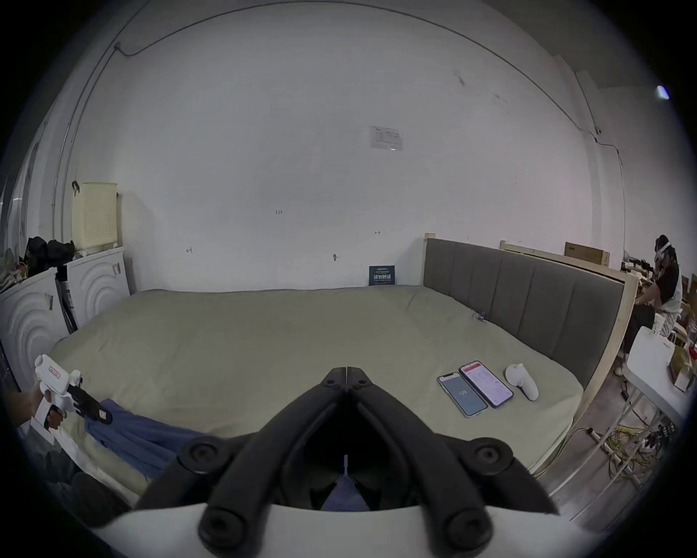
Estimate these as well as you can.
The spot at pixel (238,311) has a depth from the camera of 0.86 meters.
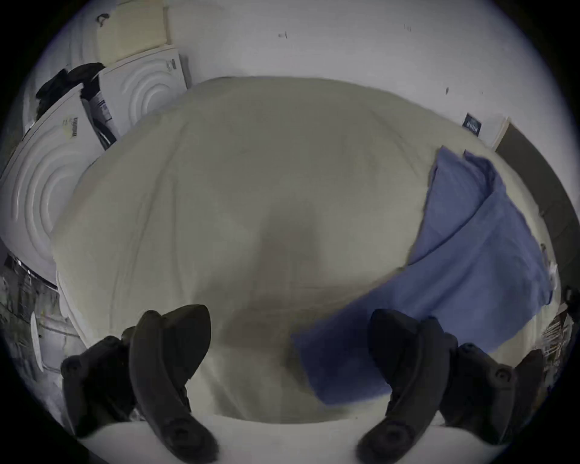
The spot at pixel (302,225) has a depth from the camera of 0.15 meters.
